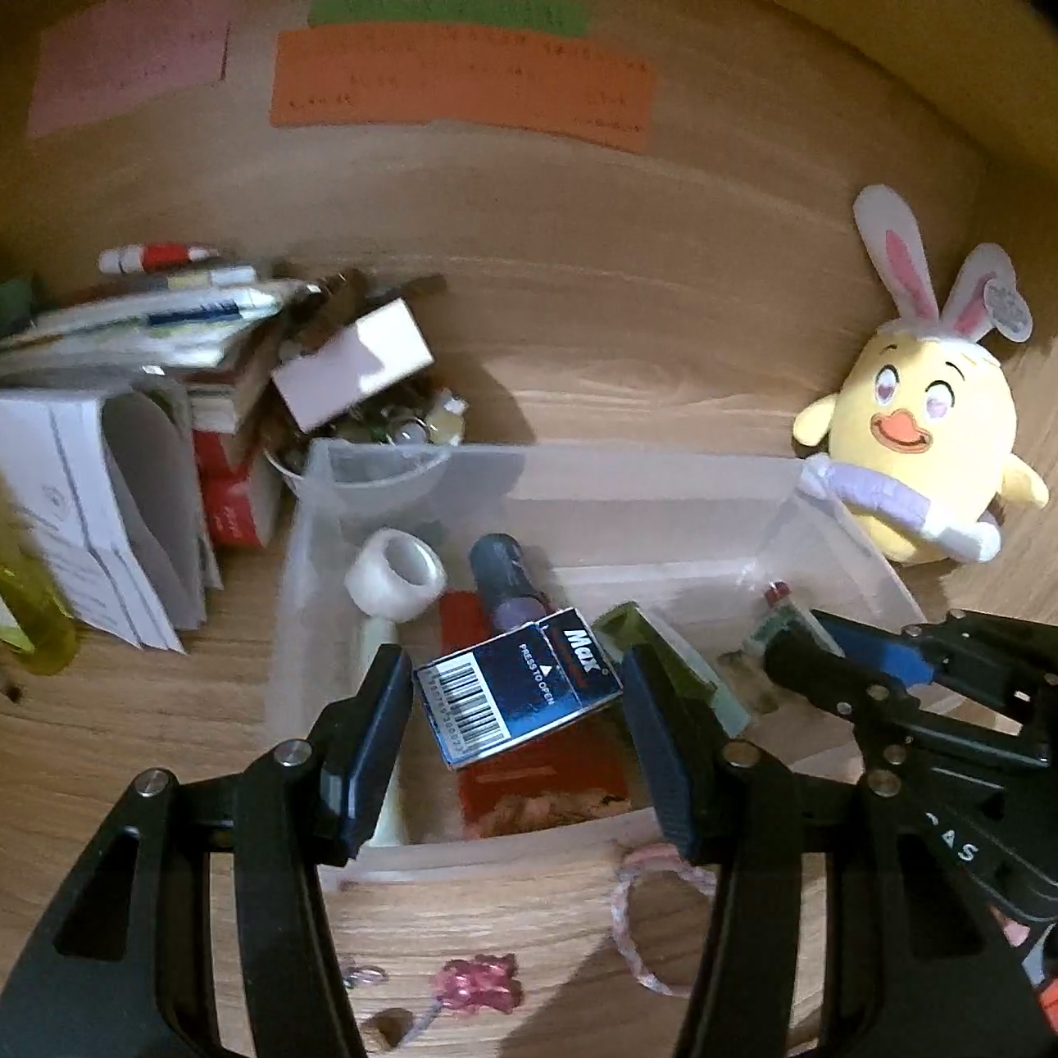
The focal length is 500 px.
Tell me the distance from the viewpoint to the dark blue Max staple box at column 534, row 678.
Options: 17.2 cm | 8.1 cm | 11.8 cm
11.8 cm
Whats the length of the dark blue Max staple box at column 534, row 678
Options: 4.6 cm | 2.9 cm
4.6 cm
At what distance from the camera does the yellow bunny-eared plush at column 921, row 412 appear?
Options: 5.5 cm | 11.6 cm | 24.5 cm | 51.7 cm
24.5 cm
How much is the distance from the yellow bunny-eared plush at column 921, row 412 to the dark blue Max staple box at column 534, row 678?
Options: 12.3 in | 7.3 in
12.3 in
